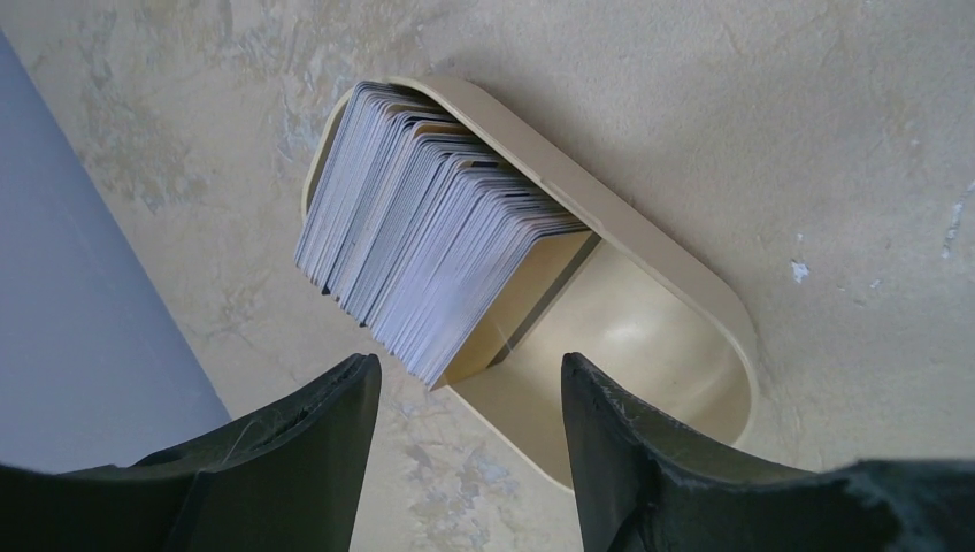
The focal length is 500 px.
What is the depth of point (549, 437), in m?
0.219
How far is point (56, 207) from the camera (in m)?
0.371
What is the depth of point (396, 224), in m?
0.174
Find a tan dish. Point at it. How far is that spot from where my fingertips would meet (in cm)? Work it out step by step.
Where the fingertips would meet: at (469, 364), depth: about 14.8 cm
Tan dish: at (611, 296), depth: about 20.9 cm
Ahead = object depth - fingertip depth = 20.9 - 14.8 = 6.1 cm
Right of the fingertips: about 5.7 cm
Down from the fingertips: about -1.8 cm
Straight-line distance = sqrt(ahead^2 + right^2 + down^2) = sqrt(6.1^2 + 5.7^2 + (-1.8)^2) = 8.5 cm
